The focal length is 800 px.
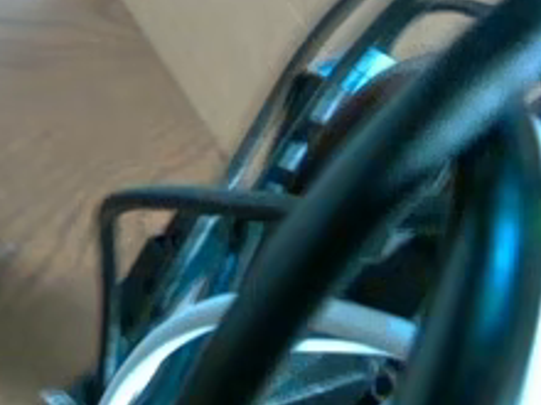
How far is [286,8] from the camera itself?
0.952m

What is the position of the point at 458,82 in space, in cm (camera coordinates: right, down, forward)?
(1.3, -0.9, 6.3)

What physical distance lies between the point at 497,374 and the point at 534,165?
0.054 ft

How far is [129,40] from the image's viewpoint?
96.5 centimetres

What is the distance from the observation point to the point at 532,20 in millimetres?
64

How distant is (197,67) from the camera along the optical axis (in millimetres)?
996

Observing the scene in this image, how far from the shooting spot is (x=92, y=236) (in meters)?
0.676

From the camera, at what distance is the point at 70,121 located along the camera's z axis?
747 mm

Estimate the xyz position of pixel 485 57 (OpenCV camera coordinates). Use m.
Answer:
(0.015, -0.010, 0.063)

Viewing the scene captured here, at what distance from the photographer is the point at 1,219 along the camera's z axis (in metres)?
0.585

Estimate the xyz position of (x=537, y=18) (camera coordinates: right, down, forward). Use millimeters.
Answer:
(18, -13, 64)

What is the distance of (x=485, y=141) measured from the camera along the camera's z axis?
6.4 centimetres

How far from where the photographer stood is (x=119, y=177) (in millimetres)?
766
